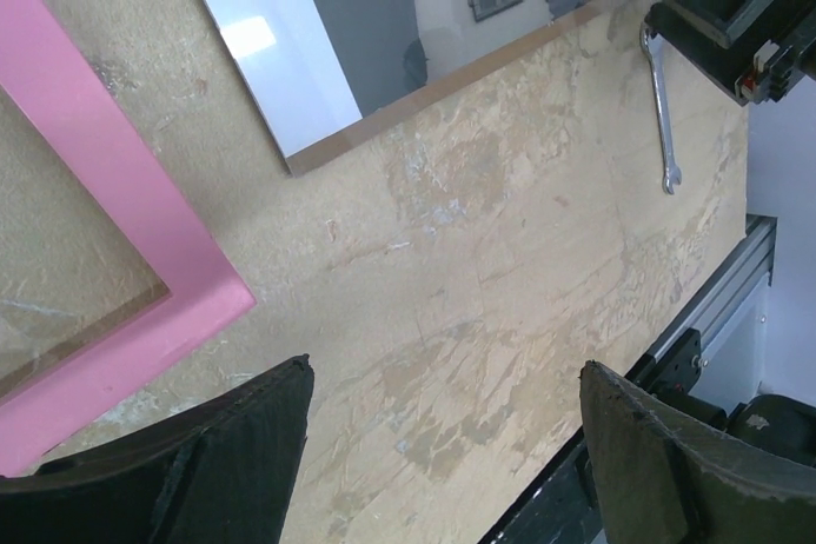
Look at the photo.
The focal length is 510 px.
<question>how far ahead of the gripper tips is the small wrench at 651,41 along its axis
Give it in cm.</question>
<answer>Around 26.9 centimetres</answer>
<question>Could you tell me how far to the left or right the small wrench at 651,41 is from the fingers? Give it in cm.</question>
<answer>Right 12.9 centimetres</answer>
